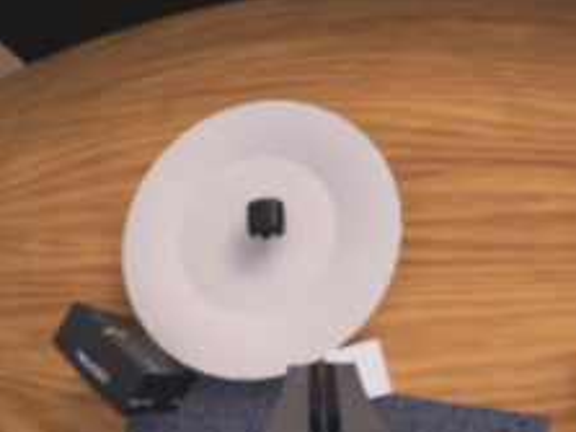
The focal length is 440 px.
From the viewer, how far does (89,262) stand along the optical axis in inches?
16.41

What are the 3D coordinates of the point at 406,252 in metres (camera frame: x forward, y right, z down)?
(0.343, 0.094, 0.028)

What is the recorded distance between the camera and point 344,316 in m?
0.322

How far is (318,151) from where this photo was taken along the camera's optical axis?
1.257ft

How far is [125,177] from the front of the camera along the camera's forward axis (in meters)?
0.442

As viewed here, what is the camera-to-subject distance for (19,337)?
1.349 ft

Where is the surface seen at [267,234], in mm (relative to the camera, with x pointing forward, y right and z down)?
(358, -17, 14)

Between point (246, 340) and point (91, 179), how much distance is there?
0.257 metres

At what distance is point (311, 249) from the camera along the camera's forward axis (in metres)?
0.358

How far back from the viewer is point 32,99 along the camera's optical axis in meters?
0.544

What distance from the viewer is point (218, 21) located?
1.622 feet
